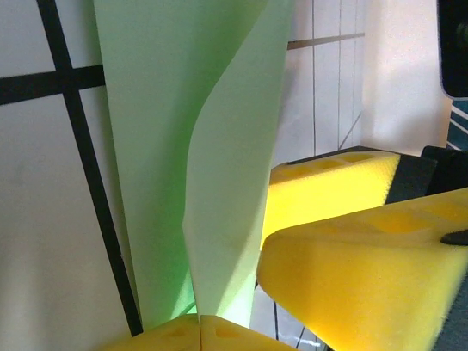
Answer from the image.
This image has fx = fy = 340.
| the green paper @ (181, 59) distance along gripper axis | 1.0 in |
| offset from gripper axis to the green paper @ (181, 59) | left by 0.2 in and up by 2.7 in |
